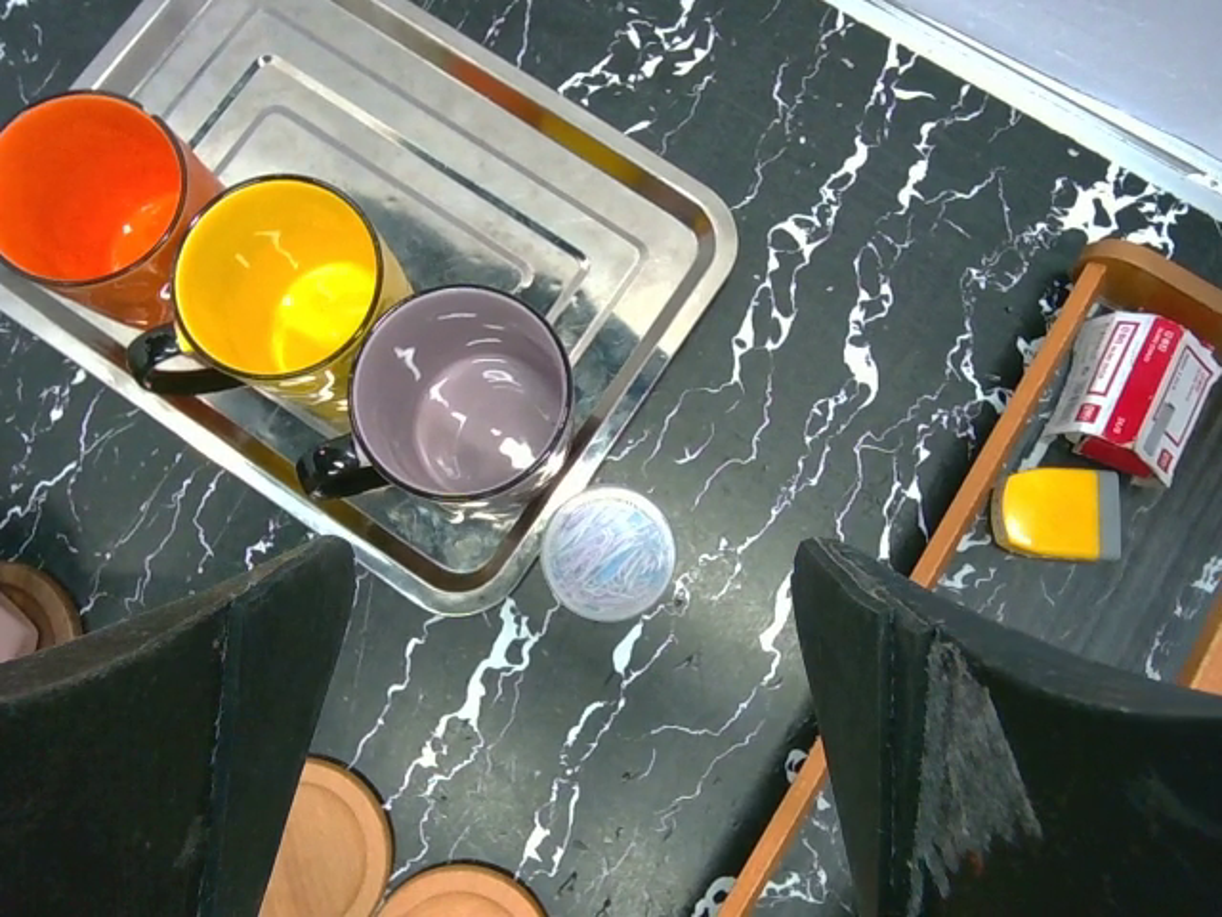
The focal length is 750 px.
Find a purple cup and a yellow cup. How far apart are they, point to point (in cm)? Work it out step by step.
Purple cup: at (461, 392), depth ≈ 37.6 cm
Yellow cup: at (287, 272), depth ≈ 37.0 cm
Gap across the image ≈ 10.4 cm
Depth gap = 37.6 - 37.0 = 0.6 cm
Total distance = sqrt(gap across the image^2 + depth gap^2) = sqrt(10.4^2 + 0.6^2) = 10.4 cm
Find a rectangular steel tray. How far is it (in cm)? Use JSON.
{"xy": [489, 182], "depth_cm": 40.3}
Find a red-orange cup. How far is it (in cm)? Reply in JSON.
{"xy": [104, 191], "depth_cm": 35.3}
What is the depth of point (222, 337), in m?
0.326
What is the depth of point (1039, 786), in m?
0.068
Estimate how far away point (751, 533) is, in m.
0.379
